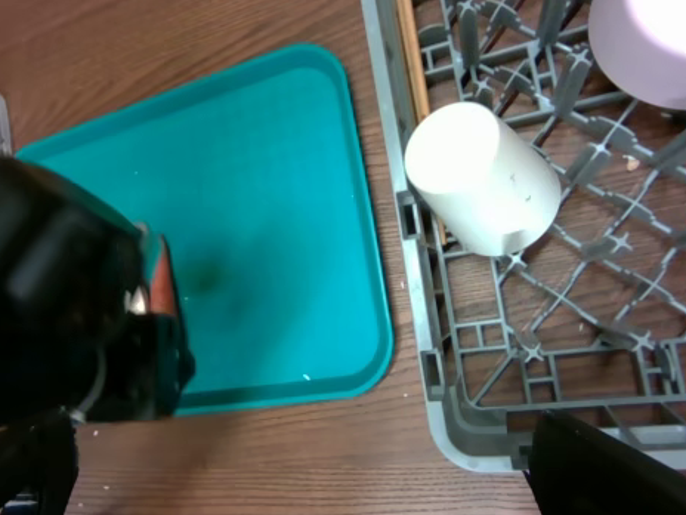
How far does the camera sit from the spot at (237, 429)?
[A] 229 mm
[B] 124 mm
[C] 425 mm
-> C
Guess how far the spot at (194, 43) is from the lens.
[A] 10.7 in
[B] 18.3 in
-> B
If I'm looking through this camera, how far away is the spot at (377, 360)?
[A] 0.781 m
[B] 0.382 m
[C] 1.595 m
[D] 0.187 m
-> B
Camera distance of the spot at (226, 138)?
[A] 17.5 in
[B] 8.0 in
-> A
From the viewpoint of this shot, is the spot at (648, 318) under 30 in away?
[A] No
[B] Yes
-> B
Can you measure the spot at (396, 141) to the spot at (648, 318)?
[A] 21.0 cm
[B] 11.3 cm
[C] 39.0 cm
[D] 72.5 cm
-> A
